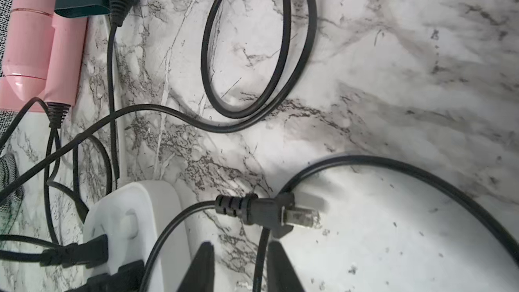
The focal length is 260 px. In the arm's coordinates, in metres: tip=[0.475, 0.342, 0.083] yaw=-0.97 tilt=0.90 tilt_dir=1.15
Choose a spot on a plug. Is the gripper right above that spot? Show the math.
Plug: at (275, 213)
Going straight down, the gripper lands at: (307, 235)
Offset right in the image: about -0.009 m
Offset up in the image: about 0.012 m
Image right, in the arm's axes = (cos(yaw), sin(yaw)) = (cos(-0.97), sin(-0.97)) = (0.565, -0.825)
Image up, in the arm's axes = (-sin(yaw), cos(yaw)) = (0.825, 0.565)
Move = offset right * image right + offset up * image up = -0.009 * (0.565, -0.825) + 0.012 * (0.825, 0.565) = (0.005, 0.014) m
Goal = tip + move = (0.475, 0.342) + (0.005, 0.014) = (0.480, 0.356) m
Distance to move = sqrt(0.005^2 + 0.014^2) = 0.015 m
Lined up (within 0.02 m)? 0.015 < 0.02, so yes
